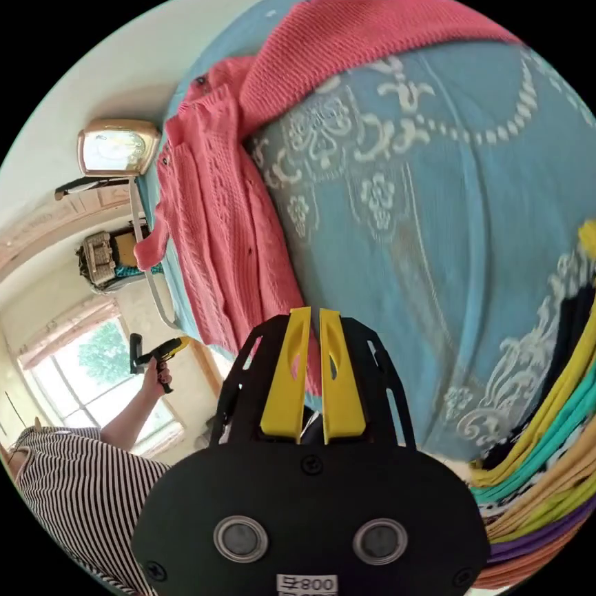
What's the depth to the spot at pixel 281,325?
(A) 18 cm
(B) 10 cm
B
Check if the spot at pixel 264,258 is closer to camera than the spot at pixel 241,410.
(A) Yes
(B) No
B
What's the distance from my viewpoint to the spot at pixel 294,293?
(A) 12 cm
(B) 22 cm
B
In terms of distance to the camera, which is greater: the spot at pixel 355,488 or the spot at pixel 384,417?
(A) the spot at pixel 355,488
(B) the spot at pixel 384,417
B
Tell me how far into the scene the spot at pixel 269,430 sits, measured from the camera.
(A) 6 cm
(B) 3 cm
A
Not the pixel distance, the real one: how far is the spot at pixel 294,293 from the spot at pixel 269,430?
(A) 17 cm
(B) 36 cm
A
